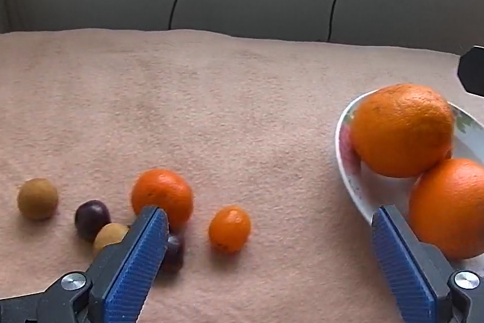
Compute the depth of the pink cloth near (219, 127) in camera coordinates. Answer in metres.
around 0.263 meters
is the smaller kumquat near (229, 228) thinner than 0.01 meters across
no
